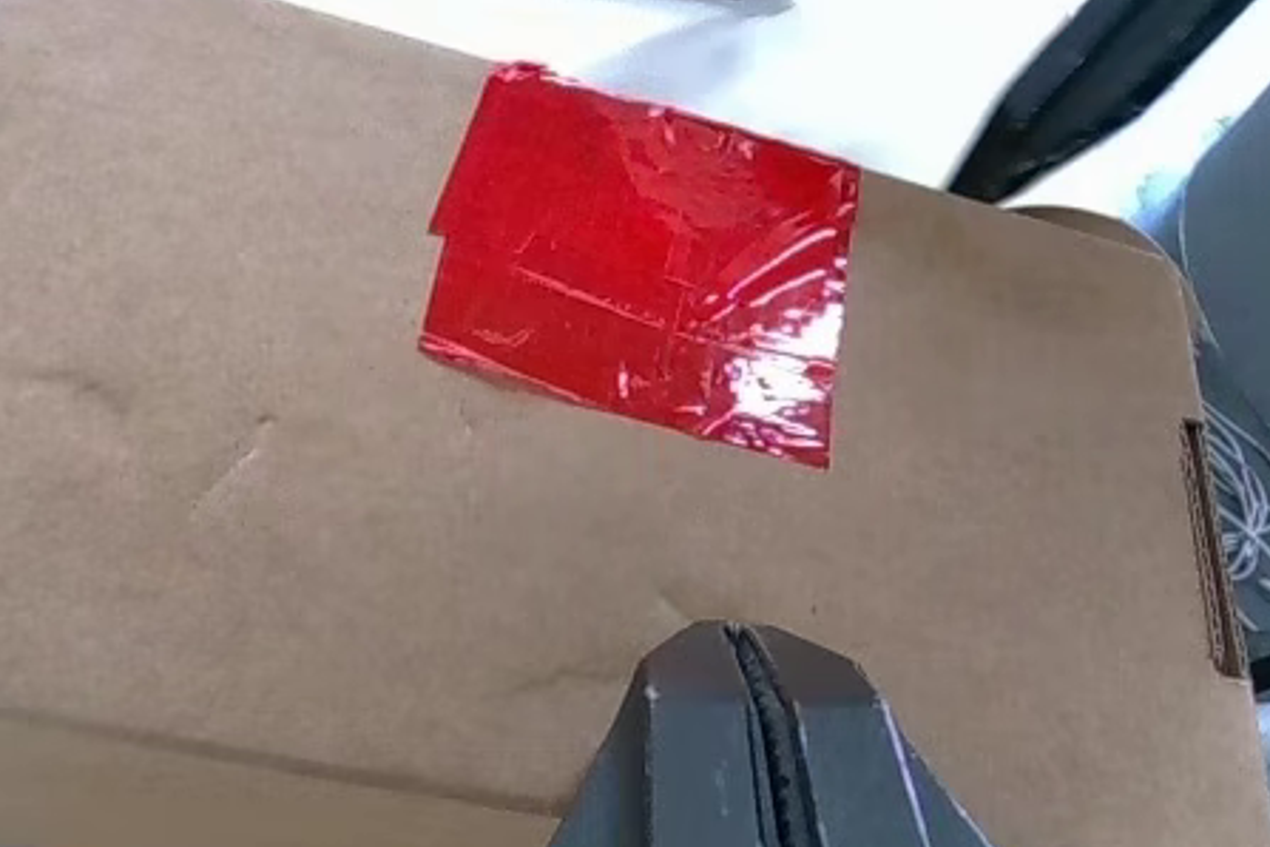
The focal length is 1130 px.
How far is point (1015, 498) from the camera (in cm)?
12.4
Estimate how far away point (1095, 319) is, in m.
0.14
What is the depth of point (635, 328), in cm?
12.2
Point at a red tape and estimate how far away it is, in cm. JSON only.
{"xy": [643, 265], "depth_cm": 12.6}
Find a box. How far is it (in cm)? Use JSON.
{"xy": [157, 569], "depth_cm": 9.8}
